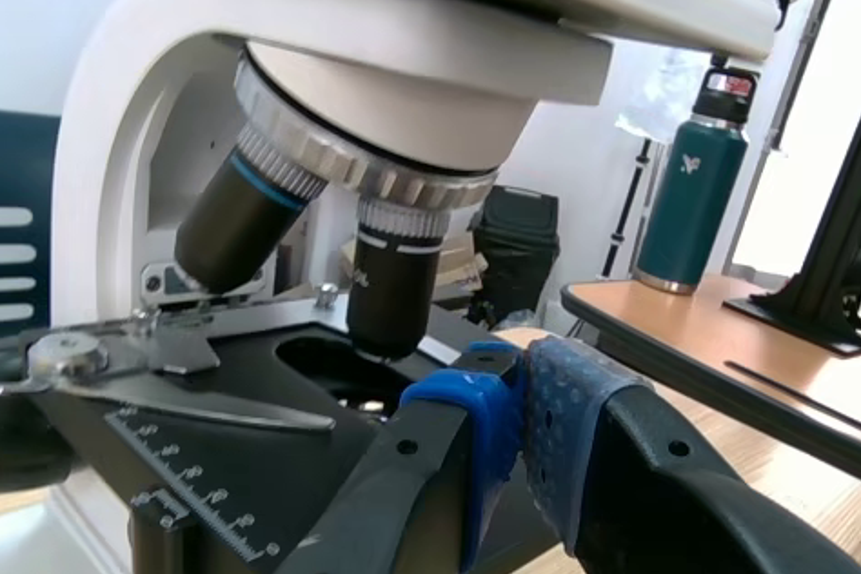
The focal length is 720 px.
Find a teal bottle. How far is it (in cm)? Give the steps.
Position in the image: (711, 144)
Endpoints: (669, 168), (731, 189)
Size in pixels = √((731 − 669)² + (189 − 168)²) = 65 px
Real size ≈ 9.1 cm
Distance from the camera = focal length × real size / size in pixels = 720 × 9.1 / 65 = 100.8 cm
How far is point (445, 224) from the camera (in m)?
0.176
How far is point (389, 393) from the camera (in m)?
0.222
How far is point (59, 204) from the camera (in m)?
0.234
